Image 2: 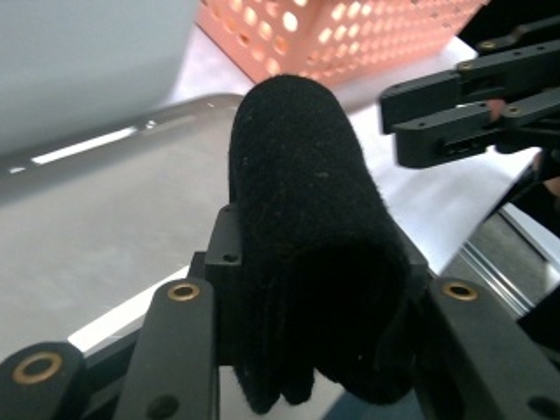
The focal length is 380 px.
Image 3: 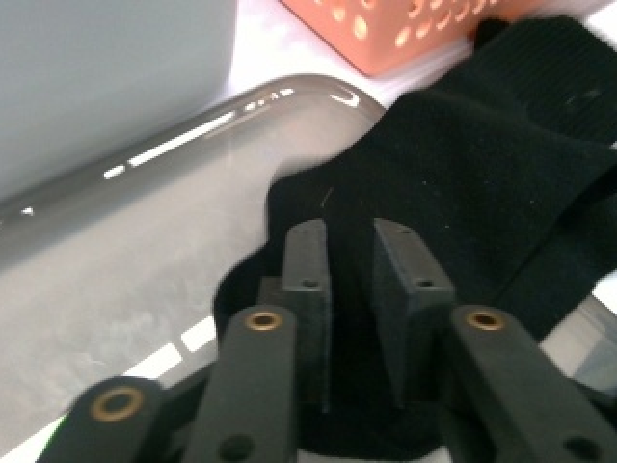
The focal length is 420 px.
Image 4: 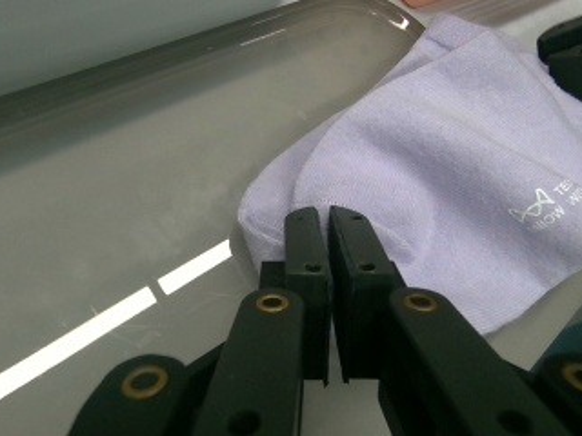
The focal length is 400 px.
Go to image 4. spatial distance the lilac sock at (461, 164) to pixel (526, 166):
0.7 in
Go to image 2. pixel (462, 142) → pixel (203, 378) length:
6.4 in
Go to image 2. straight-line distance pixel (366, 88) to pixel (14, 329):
11.4 in
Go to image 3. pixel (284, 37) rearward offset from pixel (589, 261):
2.0 in
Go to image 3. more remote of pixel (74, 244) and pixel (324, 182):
Pixel (324, 182)
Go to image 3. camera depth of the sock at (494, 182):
6.3 in
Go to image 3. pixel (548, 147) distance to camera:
6.2 in
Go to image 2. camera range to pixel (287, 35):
8.8 in
